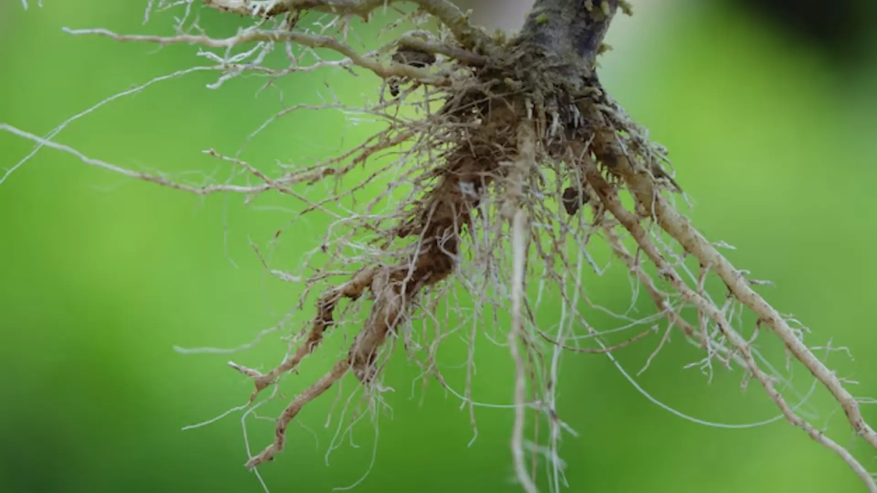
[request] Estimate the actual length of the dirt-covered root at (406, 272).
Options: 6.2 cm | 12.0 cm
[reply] 12.0 cm
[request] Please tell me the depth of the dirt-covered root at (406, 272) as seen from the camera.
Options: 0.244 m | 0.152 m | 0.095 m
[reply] 0.244 m
